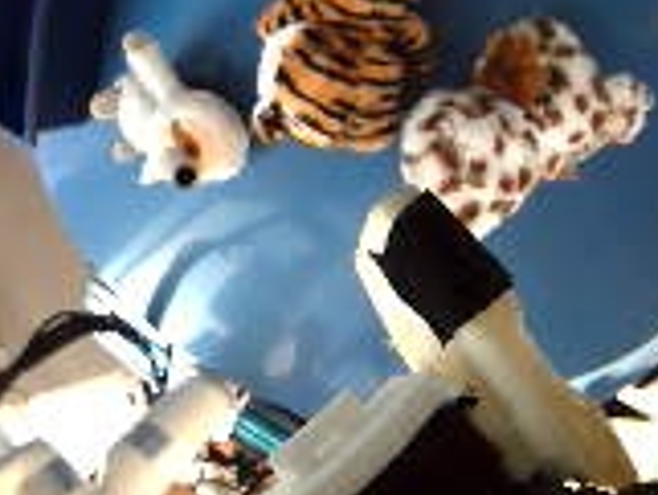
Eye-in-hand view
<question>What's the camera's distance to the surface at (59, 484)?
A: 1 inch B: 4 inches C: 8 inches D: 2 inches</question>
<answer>C</answer>
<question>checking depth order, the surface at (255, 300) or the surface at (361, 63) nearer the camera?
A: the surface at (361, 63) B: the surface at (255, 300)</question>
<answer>A</answer>
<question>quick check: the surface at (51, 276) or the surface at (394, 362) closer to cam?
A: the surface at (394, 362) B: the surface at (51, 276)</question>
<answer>A</answer>
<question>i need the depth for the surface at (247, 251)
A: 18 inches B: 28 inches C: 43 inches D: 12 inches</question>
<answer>D</answer>
